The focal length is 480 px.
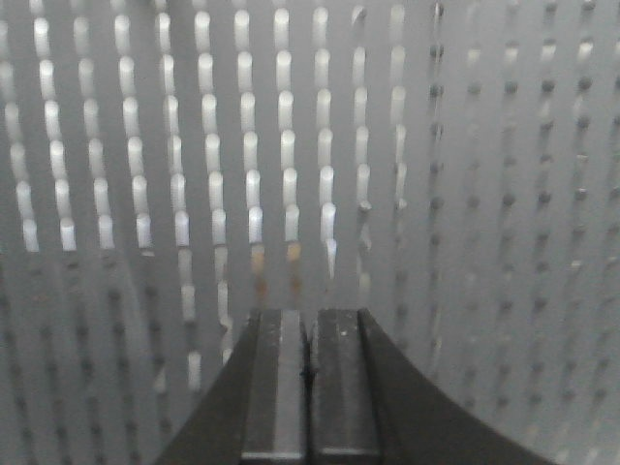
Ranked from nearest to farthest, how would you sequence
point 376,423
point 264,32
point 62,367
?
point 376,423 → point 264,32 → point 62,367

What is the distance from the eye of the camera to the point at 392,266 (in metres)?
0.215

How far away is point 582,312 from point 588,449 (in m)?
0.074

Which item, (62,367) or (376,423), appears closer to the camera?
(376,423)

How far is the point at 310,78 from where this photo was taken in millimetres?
199

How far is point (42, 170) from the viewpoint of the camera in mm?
204

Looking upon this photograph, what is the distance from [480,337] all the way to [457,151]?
8.7 centimetres

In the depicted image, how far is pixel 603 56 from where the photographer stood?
204 mm

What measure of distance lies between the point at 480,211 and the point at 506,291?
0.039 meters

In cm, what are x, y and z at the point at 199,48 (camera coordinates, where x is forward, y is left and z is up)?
(19.7, 4.5, 6.9)

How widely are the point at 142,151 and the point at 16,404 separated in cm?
13.1

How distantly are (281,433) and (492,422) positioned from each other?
0.198m

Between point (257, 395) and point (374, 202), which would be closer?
point (257, 395)

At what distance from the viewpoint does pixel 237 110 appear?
202 millimetres

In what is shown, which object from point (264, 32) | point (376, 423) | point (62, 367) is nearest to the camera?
point (376, 423)

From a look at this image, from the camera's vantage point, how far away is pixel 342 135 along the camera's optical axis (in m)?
0.204

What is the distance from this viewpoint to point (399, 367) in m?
0.085

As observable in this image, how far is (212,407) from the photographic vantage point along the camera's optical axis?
0.075 meters

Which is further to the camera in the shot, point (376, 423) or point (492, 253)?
point (492, 253)

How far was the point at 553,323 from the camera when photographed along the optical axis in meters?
0.223

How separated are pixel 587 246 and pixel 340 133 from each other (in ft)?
0.404

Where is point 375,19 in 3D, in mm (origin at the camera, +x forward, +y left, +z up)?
(198, -27, 81)

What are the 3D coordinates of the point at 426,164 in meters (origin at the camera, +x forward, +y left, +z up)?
(0.207, -0.051, 0.023)
